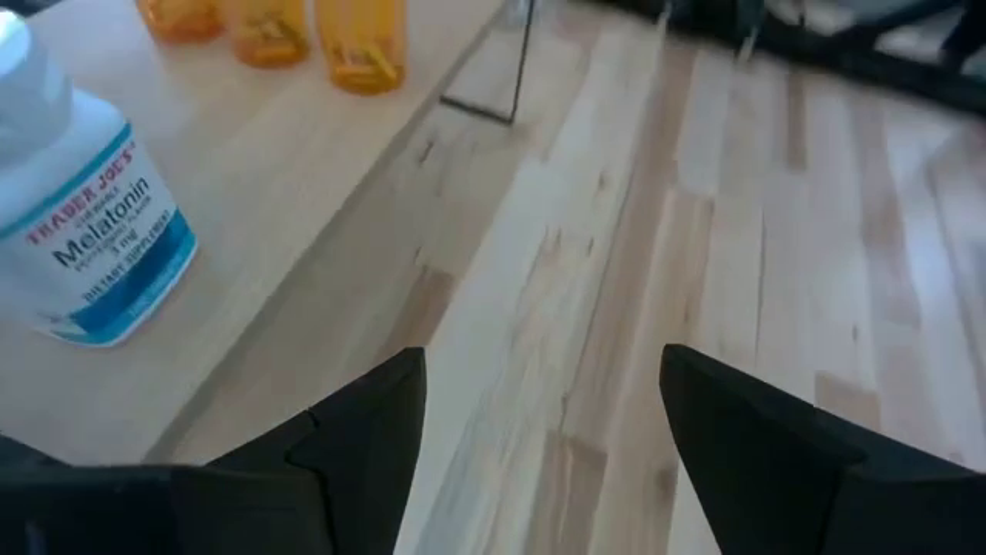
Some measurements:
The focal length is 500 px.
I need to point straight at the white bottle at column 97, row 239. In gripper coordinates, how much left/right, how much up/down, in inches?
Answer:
Left by 4.7 in, up by 0.8 in.
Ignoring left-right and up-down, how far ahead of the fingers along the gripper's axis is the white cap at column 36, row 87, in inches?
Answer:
About 0.8 in.
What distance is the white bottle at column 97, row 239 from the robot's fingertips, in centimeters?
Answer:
About 12.6 cm.
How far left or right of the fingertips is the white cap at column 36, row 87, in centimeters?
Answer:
Left by 11.2 cm.
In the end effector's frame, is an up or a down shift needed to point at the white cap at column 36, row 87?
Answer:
Up.
